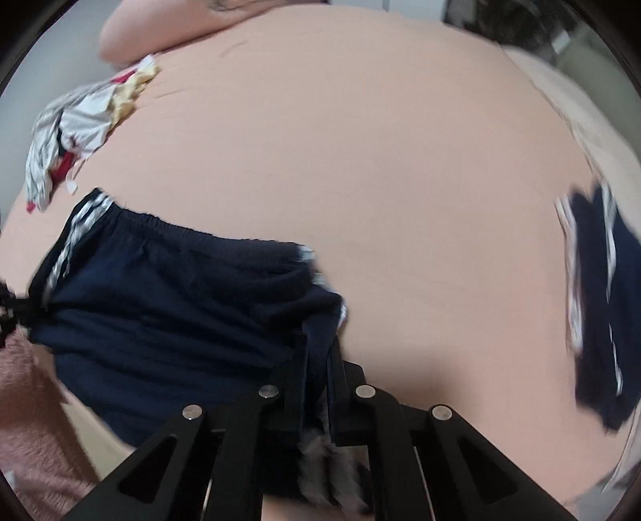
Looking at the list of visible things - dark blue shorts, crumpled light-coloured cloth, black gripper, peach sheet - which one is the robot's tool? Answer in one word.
Gripper

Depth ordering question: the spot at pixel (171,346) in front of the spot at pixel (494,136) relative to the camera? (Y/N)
Y

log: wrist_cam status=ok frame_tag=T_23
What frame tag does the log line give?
T_23

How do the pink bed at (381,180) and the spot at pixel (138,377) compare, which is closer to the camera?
Looking at the pink bed at (381,180) and the spot at pixel (138,377), the camera sits closer to the spot at pixel (138,377).

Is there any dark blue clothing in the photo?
Yes, there is.

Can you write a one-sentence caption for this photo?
A black gripper reaches toward dark blue clothing lying on a peach-coloured sheet.

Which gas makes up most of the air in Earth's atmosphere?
Nitrogen

